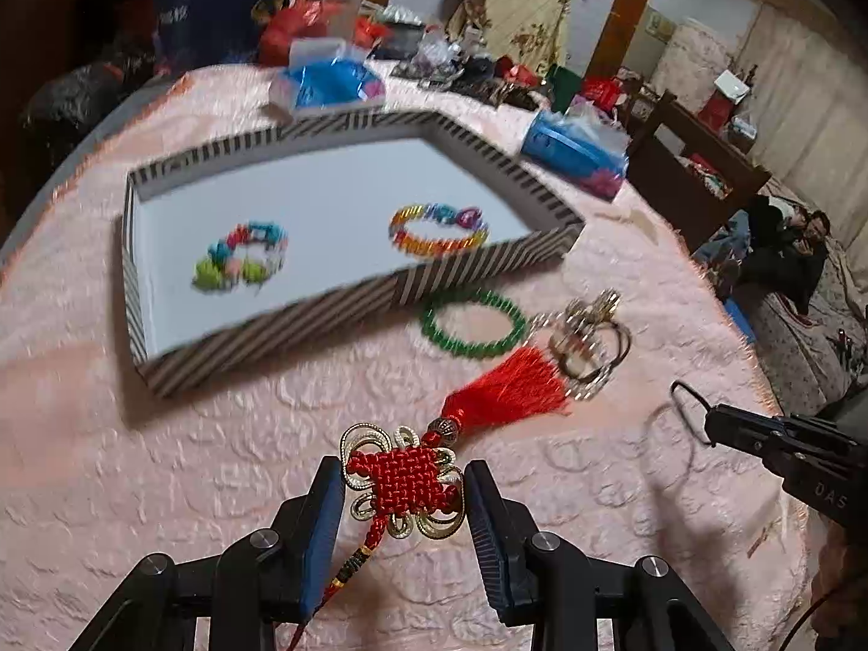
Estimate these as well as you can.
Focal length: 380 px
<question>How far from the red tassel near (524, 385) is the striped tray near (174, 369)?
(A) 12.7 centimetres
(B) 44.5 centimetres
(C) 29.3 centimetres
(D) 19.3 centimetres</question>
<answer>D</answer>
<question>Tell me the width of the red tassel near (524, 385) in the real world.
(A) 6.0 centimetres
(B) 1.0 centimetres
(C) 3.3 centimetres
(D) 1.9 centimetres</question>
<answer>C</answer>
